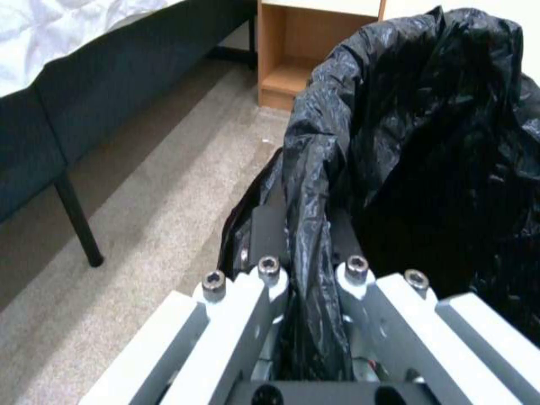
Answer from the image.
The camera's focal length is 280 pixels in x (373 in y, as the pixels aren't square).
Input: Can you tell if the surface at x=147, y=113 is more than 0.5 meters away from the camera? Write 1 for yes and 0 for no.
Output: 1
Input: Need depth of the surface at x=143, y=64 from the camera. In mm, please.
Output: around 604 millimeters
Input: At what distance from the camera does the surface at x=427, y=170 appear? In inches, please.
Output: around 7.9 inches
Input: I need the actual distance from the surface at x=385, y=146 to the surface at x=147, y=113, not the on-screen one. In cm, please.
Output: around 101.8 centimeters
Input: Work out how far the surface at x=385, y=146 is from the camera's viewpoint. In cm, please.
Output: around 17.9 centimeters
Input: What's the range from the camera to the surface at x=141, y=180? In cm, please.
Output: around 78.0 centimeters
